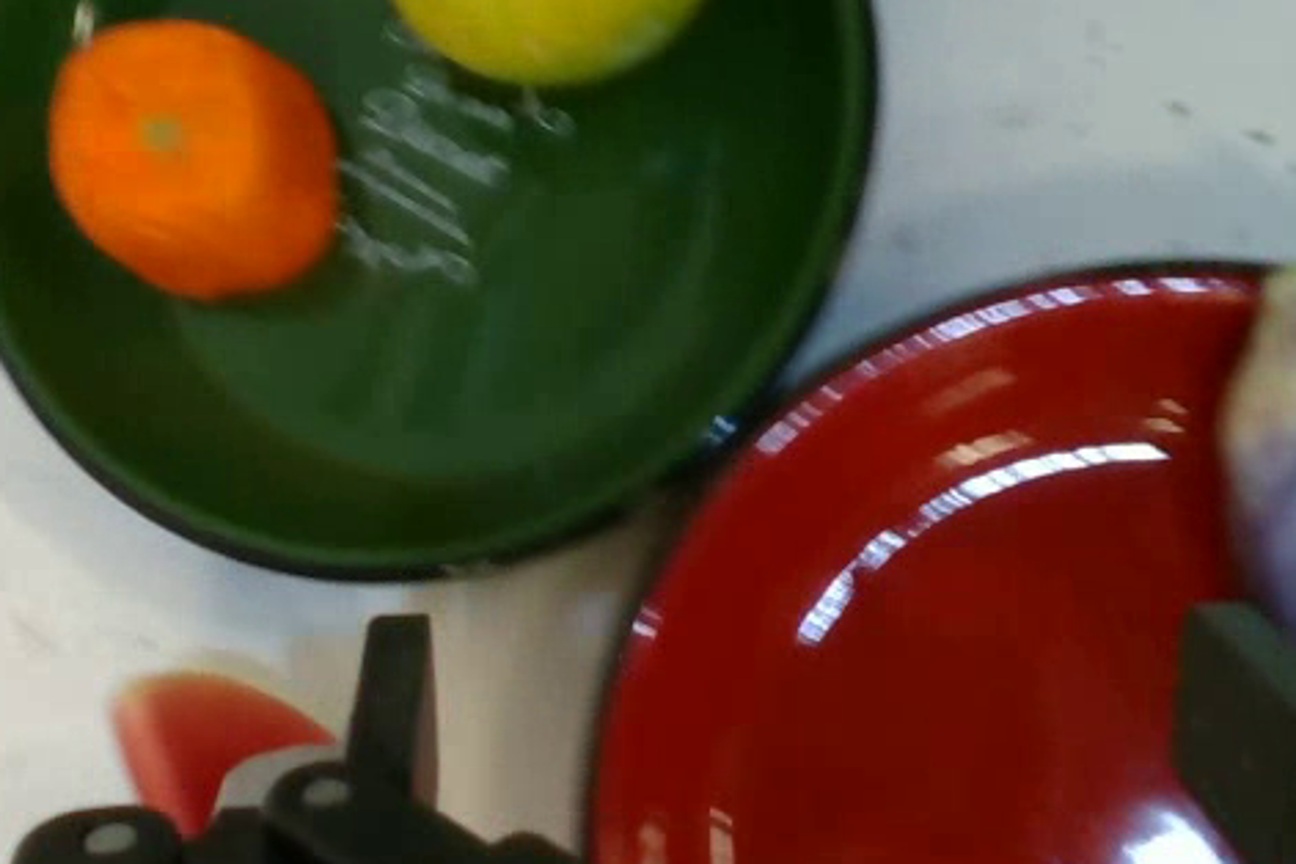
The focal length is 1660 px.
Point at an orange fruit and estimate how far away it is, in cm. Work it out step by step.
Location: (193, 144)
Edges: (50, 160), (334, 160)
Size in pixels = 334 − 50 = 284 px
Actual size ≈ 6.6 cm
Depth = focal length × actual size / size in pixels = 1660 × 6.6 / 284 = 38.6 cm
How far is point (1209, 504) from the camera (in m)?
0.361
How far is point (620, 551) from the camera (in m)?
0.388
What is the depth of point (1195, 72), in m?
0.381
